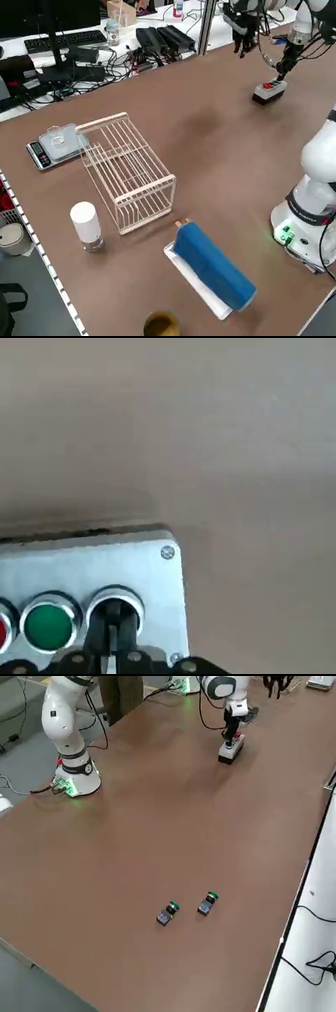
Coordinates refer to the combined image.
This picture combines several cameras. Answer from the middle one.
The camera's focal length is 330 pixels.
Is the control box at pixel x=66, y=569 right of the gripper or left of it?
left
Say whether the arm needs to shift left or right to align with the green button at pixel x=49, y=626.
left
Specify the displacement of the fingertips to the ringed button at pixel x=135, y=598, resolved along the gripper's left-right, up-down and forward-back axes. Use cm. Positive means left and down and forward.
-0.9, -1.2, +0.7
